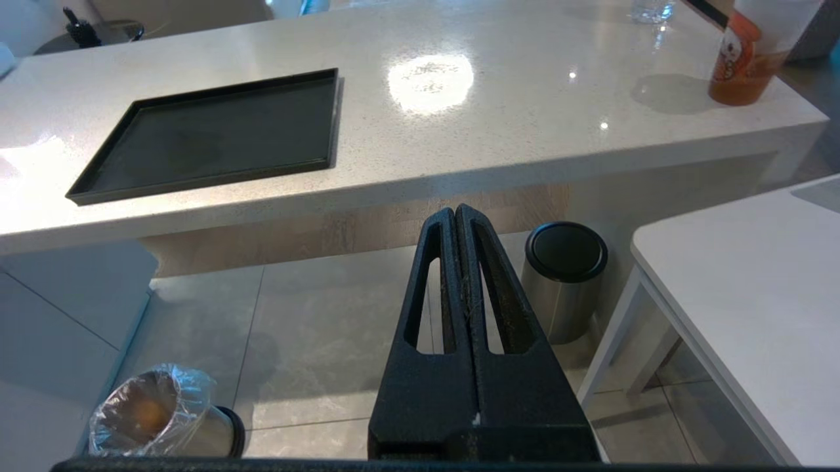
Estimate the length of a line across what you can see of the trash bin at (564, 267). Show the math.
Real span ≈ 35.4 cm
Edges: (555, 343), (570, 222)
Span in the image = √((570 - 555)² + (343 - 222)²) = 122 px
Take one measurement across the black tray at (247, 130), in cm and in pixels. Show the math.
Real span ≈ 36.4 cm
Edges: (95, 153), (336, 117)
Span in the image = √((336 - 95)² + (153 - 117)²) = 244 px
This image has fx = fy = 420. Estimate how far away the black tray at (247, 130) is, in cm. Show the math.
Depth = focal length · real span / span in the image = 420 · 36.4 / 244 = 62.7 cm
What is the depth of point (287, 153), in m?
0.572
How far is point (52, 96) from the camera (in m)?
0.795
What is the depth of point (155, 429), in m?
1.035
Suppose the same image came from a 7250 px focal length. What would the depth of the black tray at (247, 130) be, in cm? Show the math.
Depth = focal length · real span / span in the image = 7250 · 36.4 / 244 = 1081.6 cm
